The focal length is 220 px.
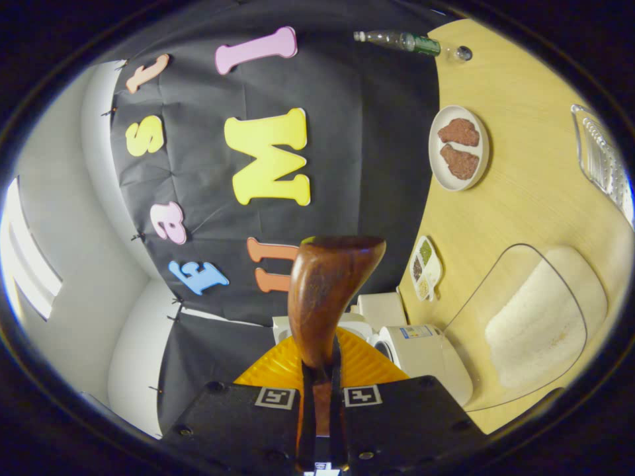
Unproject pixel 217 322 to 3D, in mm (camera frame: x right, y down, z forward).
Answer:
(-556, 531, 1005)

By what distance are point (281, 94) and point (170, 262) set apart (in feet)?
3.26

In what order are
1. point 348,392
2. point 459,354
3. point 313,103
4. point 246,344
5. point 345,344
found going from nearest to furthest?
1. point 348,392
2. point 345,344
3. point 459,354
4. point 313,103
5. point 246,344

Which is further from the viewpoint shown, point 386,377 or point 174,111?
point 174,111

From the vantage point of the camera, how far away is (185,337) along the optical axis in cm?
104.9

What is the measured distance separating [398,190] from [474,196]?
316 millimetres

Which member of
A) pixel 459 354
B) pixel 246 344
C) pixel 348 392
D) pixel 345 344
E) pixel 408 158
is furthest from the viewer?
pixel 246 344

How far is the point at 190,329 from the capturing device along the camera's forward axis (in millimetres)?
1024

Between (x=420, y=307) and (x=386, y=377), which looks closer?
(x=386, y=377)

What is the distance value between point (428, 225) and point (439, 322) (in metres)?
0.30

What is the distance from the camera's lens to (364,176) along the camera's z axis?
61.2cm

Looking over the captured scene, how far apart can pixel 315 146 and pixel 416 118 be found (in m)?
0.32

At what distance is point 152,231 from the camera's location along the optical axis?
0.84m

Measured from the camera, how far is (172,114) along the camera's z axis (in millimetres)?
519

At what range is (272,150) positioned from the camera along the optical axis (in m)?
0.61

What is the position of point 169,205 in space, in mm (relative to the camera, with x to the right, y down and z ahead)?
(-658, -166, 770)

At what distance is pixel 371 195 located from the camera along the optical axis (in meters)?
0.65

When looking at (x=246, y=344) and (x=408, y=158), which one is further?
(x=246, y=344)

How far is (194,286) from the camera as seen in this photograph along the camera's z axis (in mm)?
946

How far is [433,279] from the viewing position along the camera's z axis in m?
0.48

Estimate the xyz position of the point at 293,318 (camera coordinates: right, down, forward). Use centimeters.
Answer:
(-1.0, 3.9, 8.5)

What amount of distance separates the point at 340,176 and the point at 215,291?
0.82 metres

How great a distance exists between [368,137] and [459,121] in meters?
0.28
